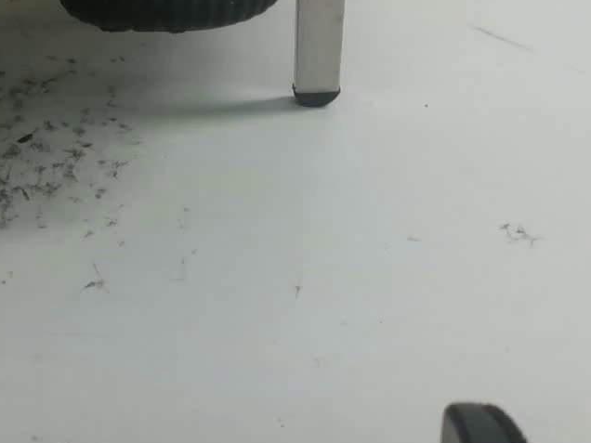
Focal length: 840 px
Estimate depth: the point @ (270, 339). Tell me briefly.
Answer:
Roughly 11.2 in from the viewpoint.
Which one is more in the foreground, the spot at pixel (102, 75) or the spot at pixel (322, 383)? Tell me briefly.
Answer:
The nearer one is the spot at pixel (322, 383).
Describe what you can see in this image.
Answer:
A pale, scuffed surface with dark specks and marks on the left, a ridged black object and a light post with a dark tip at the top, and part of a dark rounded object at the bottom right.
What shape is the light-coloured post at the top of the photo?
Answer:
Long, straight and narrow
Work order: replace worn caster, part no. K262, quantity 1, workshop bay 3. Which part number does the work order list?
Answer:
K262
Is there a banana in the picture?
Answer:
No, there is no banana in view.
